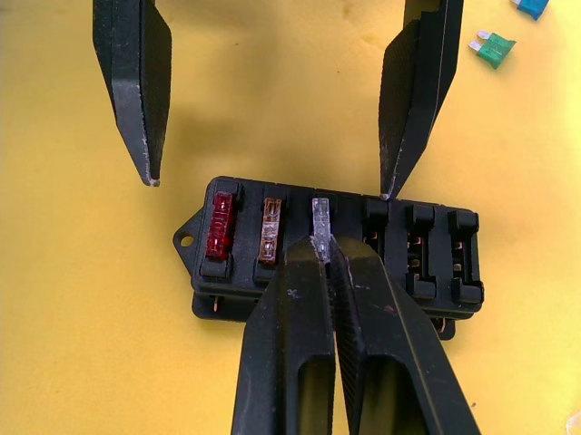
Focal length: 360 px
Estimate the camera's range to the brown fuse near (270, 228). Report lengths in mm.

114 millimetres

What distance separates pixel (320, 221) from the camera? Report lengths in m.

0.109 metres

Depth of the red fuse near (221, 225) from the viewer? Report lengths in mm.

112 millimetres

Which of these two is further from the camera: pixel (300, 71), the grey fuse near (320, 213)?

pixel (300, 71)

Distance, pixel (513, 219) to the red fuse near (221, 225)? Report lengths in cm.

12.7 centimetres

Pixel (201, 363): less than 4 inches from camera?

no

